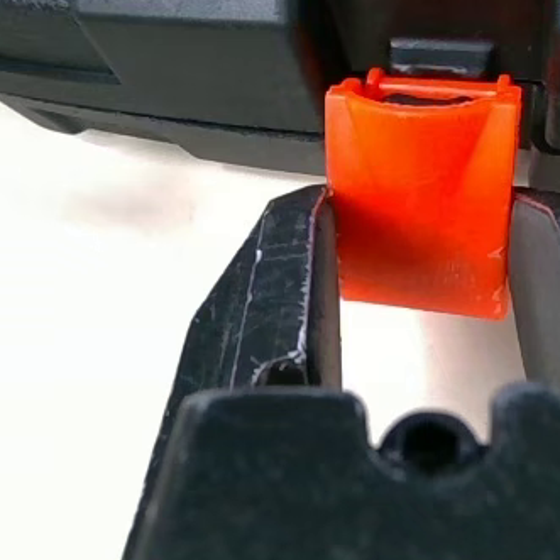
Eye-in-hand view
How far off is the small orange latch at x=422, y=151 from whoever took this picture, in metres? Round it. 0.10 metres from the camera.
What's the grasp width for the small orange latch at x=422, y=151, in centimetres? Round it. Best guess: 3 centimetres.
